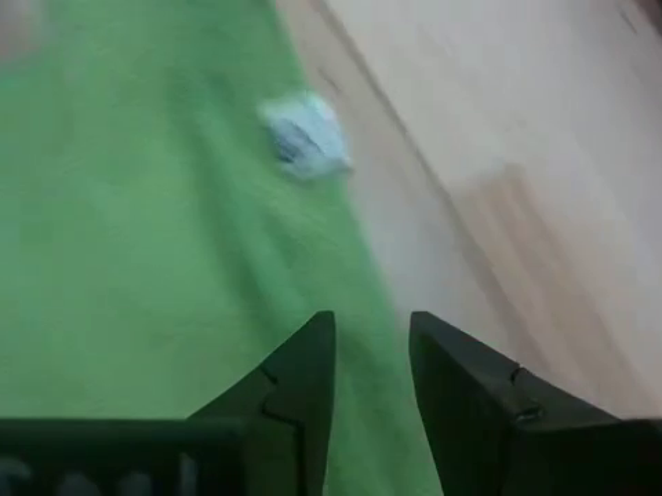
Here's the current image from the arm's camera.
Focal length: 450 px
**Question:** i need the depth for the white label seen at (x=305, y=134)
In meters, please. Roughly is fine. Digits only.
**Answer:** 0.13

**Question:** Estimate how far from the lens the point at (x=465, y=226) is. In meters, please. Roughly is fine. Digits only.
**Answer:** 0.13

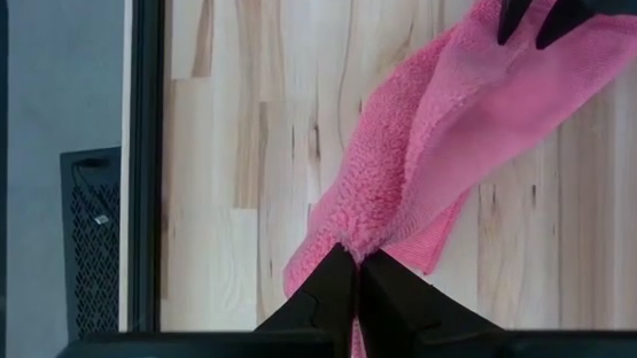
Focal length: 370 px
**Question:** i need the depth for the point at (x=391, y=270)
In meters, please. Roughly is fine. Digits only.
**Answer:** 0.08

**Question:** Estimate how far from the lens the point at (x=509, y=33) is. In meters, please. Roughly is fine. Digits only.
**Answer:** 0.24

